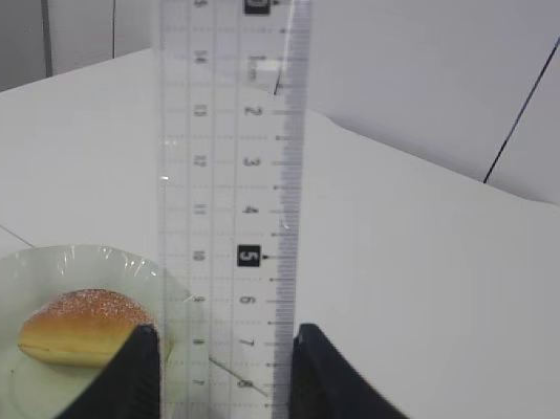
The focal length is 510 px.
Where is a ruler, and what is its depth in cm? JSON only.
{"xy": [233, 57], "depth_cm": 9.7}
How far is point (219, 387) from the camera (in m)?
0.12
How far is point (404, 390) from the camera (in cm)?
47.6
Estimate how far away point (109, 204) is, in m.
0.64
